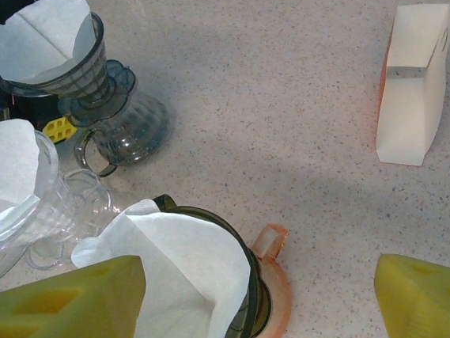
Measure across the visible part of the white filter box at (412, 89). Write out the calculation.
Real span ≈ 17.0 cm
Endpoints: (406, 165), (420, 4)
Apparent span = √((420 - 406)² + (165 - 4)²) = 162 px
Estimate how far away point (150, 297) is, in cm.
20.9
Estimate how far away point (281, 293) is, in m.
0.29
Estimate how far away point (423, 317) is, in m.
0.07
